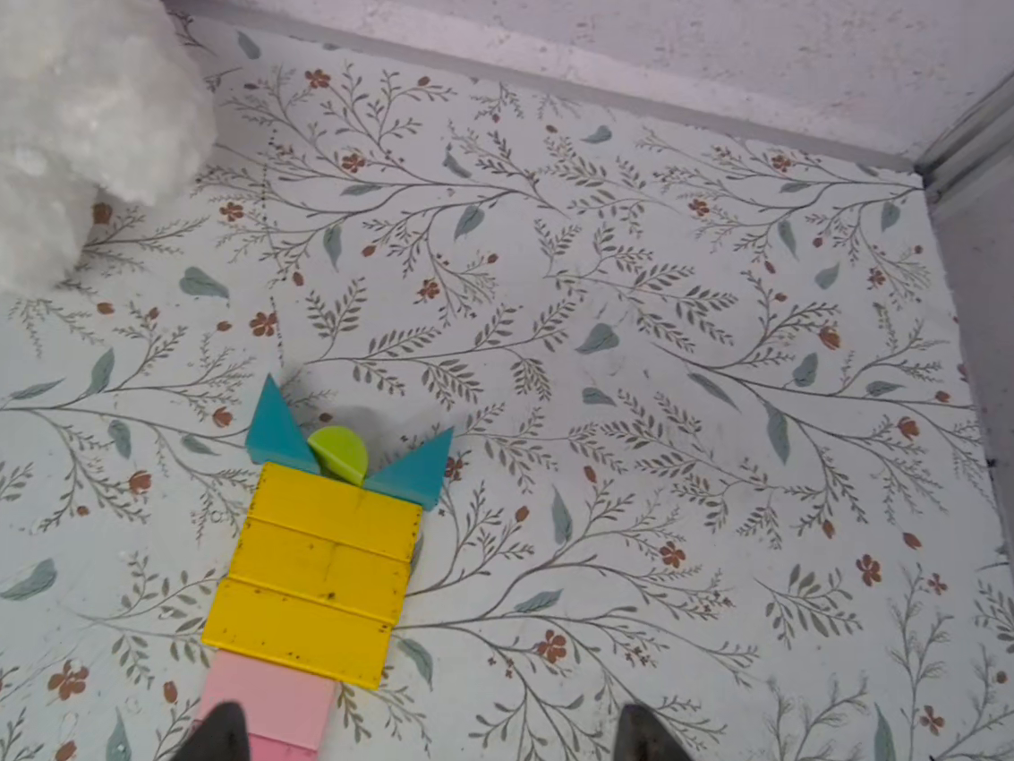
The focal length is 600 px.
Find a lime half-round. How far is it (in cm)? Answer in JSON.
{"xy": [340, 448], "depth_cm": 32.3}
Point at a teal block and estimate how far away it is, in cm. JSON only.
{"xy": [412, 479], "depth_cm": 32.3}
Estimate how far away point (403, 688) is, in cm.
31.1
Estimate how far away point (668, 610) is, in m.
0.345
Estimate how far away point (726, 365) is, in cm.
41.0
